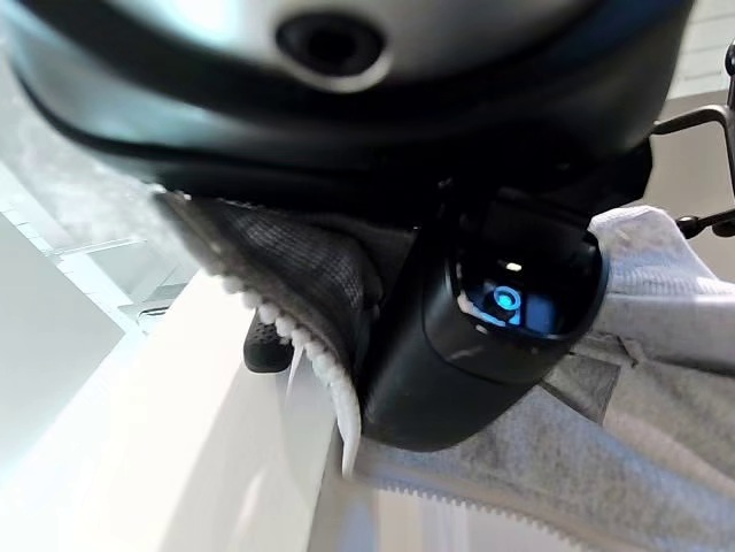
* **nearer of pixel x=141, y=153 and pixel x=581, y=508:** Pixel x=141, y=153
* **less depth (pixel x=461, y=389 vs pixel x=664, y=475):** Pixel x=461, y=389
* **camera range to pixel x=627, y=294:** 5.1 inches
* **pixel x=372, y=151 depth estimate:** 2.0 inches
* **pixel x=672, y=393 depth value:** 4.9 inches
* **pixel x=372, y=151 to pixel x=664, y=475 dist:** 5.6 inches
